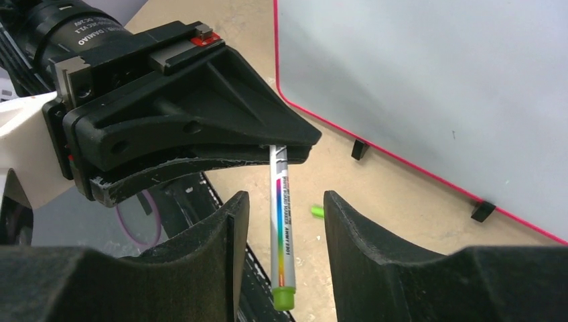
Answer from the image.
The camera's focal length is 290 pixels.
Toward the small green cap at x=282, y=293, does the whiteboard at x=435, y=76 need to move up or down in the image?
Down.
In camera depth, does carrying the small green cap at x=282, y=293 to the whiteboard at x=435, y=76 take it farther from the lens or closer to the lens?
Farther.
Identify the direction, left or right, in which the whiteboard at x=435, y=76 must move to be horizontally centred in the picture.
Left.
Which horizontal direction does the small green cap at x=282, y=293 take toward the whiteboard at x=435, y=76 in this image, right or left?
Right.
